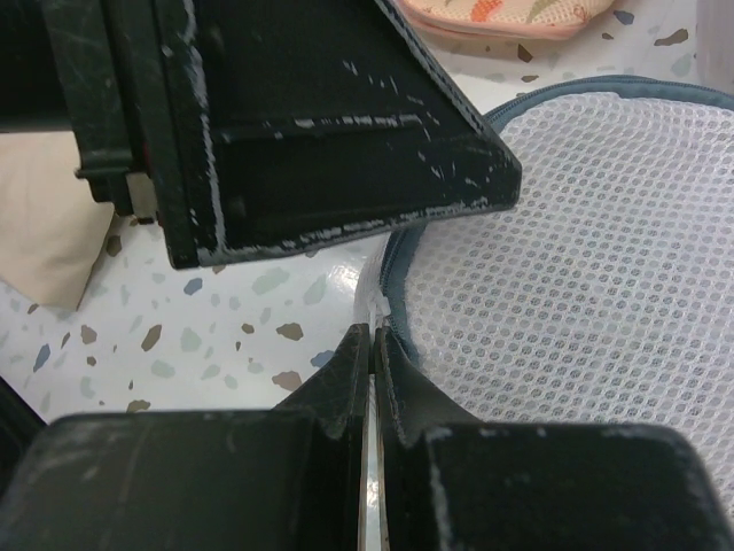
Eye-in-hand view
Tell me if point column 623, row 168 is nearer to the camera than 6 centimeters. no
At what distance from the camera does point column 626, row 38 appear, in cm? approximately 28.3 centimeters
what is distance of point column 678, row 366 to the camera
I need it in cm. approximately 12.7 centimeters
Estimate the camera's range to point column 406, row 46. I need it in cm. approximately 9.3 centimeters
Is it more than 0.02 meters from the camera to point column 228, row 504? yes
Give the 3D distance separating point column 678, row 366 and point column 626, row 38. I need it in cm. approximately 24.8 centimeters
